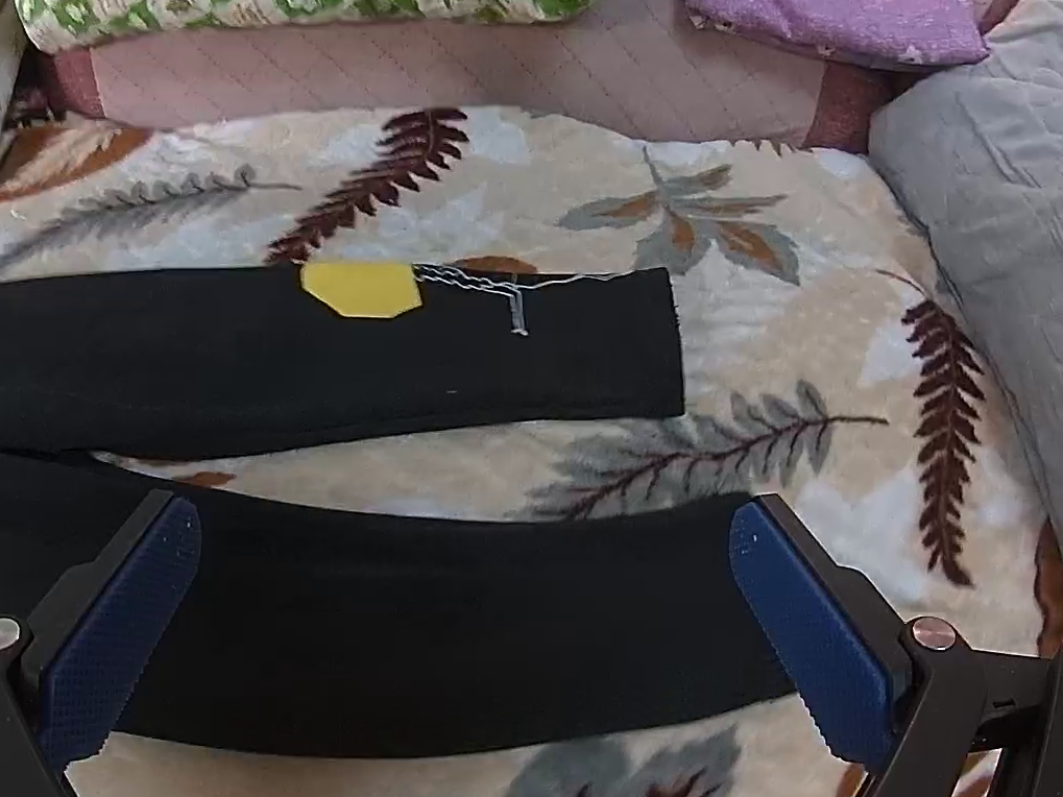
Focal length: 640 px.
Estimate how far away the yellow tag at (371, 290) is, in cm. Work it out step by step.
Physical size: about 6.4 cm
Opposite edges: (304, 289), (418, 291)
Size in pixels = sqrt((418 - 304)^2 + (291 - 289)^2) = 114 px
Depth = focal length * physical size / size in pixels = 640 * 6.4 / 114 = 35.9 cm
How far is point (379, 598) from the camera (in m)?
0.233
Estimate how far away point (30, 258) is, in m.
0.378
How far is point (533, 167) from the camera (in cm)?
45.3
